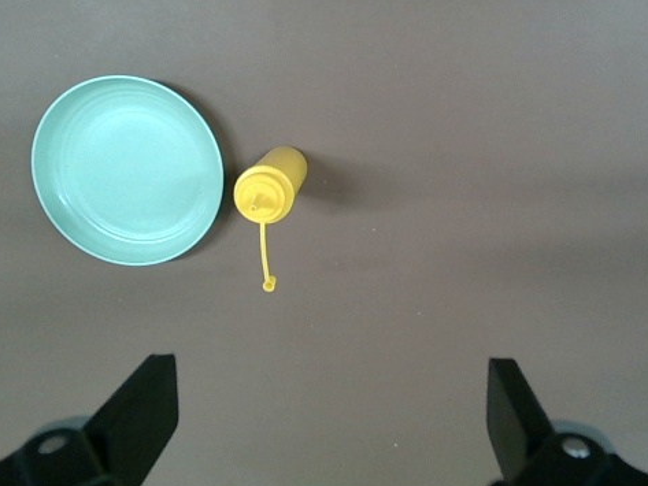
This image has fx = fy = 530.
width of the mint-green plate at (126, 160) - 19.8 centimetres
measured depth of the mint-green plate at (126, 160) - 55.7 centimetres
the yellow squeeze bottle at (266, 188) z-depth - 40.9 centimetres
